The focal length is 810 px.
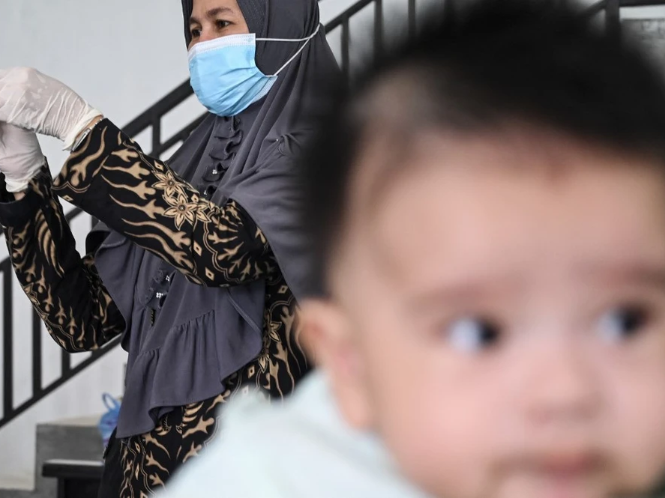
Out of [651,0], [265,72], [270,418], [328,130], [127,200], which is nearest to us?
[328,130]

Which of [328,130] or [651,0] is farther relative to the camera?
[651,0]

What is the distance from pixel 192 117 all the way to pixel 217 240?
12.0ft

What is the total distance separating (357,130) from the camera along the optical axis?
0.50 metres

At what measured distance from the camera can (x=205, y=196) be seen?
1360 mm

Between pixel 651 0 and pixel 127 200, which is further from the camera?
pixel 651 0

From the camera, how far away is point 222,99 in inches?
58.2

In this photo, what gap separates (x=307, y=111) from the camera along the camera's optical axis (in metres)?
0.60

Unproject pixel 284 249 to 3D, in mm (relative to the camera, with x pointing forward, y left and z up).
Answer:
(1196, 71, 0)

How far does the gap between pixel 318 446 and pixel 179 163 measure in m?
1.04

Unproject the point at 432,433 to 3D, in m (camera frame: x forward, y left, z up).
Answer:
(0.43, -0.05, -0.10)

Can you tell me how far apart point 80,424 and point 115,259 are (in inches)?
85.5

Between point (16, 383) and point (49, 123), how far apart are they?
3.95m

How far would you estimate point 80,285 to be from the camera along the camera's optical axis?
1.42 metres

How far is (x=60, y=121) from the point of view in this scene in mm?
1290

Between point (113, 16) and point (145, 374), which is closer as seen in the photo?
point (145, 374)

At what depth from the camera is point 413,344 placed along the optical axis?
446 millimetres

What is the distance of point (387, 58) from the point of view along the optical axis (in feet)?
1.67

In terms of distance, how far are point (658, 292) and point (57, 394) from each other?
4720 mm

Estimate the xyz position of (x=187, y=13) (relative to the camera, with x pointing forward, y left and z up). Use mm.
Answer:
(1536, 278, 449)

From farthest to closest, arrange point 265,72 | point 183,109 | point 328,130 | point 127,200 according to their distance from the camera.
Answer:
1. point 183,109
2. point 265,72
3. point 127,200
4. point 328,130

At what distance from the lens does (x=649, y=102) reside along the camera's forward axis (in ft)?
1.48

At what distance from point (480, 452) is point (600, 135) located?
180mm
